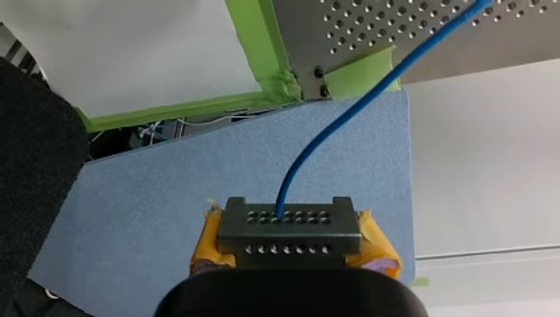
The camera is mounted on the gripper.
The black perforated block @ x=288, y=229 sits 0.115 meters from the camera.
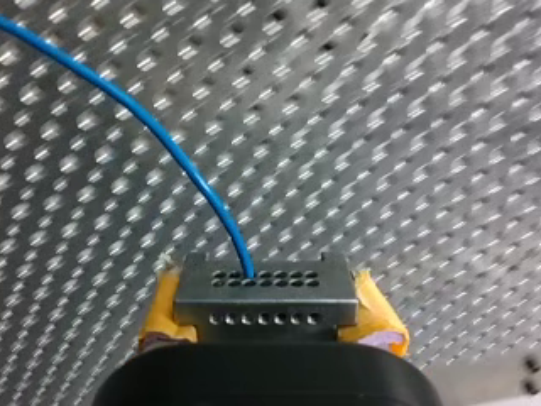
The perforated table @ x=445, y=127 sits 0.268 meters from the camera.
